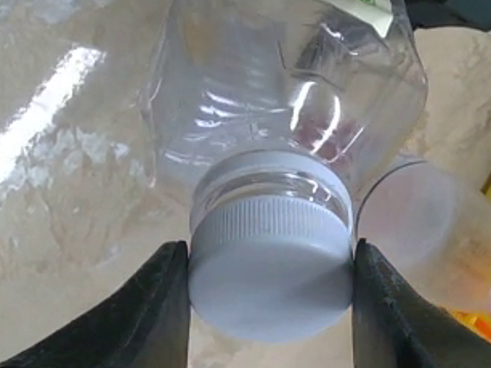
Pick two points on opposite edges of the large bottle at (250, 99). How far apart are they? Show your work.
Real size ≈ 7.6 cm
Opposite edges: (155, 63), (394, 153)
Size in the image = √((394 − 155)² + (153 − 63)²) = 255 px
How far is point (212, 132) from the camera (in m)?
0.176
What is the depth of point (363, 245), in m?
0.145
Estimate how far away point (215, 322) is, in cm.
14.5
